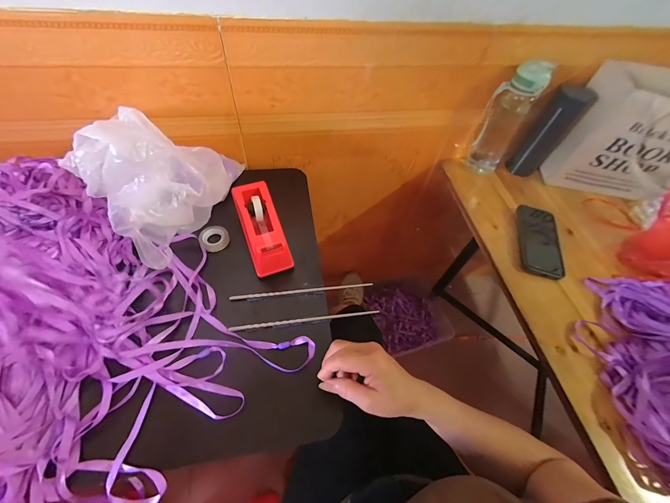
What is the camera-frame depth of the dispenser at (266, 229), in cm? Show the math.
Opposite edges: (246, 183), (277, 273)
Actual size parallel to the image plane ≈ 15.7 cm
Size in pixels = √((277 − 246)² + (273 − 183)²) = 95 px
Focal length ≈ 290 px
Distance from the camera = focal length × actual size / size in pixels = 290 × 15.7 / 95 = 47.9 cm
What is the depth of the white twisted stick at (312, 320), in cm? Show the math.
Opposite edges: (229, 330), (379, 311)
Actual size parallel to the image plane ≈ 22.5 cm
Size in pixels = √((379 − 229)² + (330 − 311)²) = 151 px
Distance from the camera = focal length × actual size / size in pixels = 290 × 22.5 / 151 = 43.2 cm
